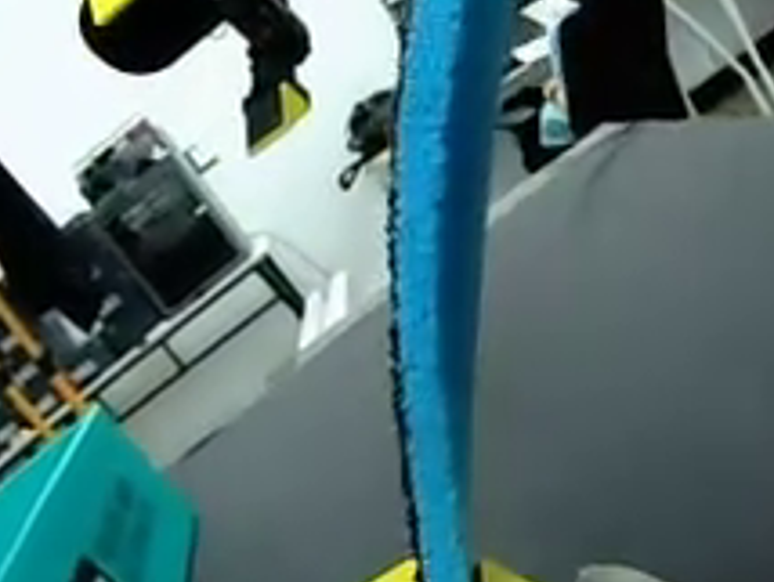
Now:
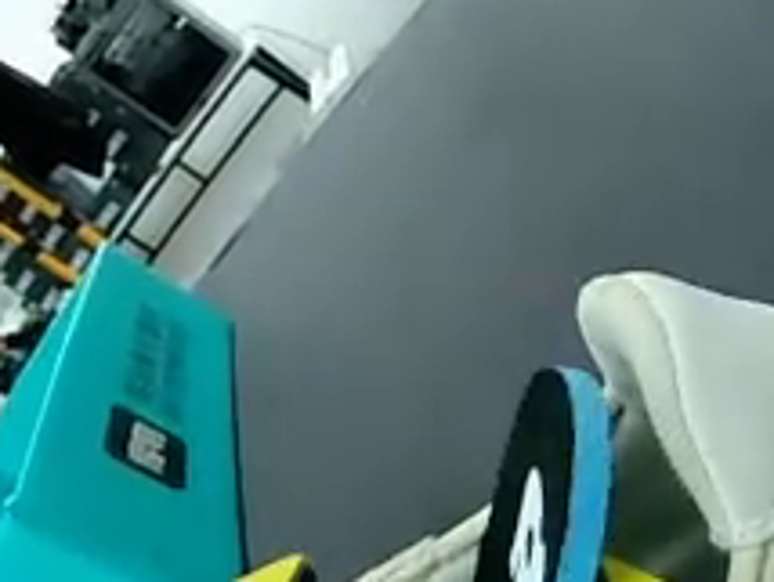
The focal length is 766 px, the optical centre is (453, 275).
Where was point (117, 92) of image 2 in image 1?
[124, 256]
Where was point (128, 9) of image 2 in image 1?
[155, 179]
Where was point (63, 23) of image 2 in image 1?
[91, 174]
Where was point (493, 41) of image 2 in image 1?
[498, 316]
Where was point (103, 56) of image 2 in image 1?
[120, 217]
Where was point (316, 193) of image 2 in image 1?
[303, 416]
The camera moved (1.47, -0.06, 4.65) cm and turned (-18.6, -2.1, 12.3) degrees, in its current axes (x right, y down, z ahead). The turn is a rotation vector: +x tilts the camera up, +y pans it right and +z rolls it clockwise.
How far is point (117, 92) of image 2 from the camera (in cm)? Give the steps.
In image 1: (124, 256)
Lens distortion: too large to triangulate
Estimated depth ≈ 240.6 cm
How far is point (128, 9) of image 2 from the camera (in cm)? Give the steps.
In image 1: (155, 179)
Lens distortion: too large to triangulate
Estimated depth ≈ 231.2 cm
